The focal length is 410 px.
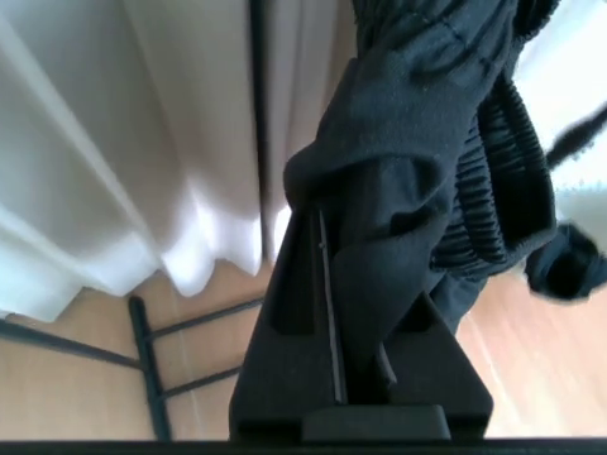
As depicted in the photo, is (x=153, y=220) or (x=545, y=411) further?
(x=545, y=411)

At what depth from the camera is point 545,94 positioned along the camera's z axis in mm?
809

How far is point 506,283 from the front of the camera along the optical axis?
130.7 cm

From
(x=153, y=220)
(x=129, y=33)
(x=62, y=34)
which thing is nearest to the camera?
(x=62, y=34)

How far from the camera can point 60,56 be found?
419mm

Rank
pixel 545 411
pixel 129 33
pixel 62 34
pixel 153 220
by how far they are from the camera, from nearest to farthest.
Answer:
1. pixel 62 34
2. pixel 129 33
3. pixel 153 220
4. pixel 545 411

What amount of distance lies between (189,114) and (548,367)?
122.6 centimetres

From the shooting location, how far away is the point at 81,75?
45.1 cm

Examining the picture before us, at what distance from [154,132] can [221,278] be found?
693mm

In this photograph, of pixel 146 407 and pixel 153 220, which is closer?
pixel 153 220

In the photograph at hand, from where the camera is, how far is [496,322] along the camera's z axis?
1256 mm

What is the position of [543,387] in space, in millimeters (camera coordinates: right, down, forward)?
(697, 466, 1186)

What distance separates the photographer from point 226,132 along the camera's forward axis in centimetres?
61.3

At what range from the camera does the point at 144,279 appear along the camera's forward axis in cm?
121.9

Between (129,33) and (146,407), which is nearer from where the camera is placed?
(129,33)

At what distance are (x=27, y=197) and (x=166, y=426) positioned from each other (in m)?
0.72

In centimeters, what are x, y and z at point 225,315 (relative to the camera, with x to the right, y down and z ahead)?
(-22.7, 25.7, 121.0)

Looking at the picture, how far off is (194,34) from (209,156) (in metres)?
0.25

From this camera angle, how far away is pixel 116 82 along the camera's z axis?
500mm

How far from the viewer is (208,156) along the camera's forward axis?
691mm

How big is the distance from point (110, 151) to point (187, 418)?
816 mm

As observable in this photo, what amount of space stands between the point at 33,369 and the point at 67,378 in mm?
99

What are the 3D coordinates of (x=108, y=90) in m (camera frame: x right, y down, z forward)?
(-0.235, -0.165, 0.496)
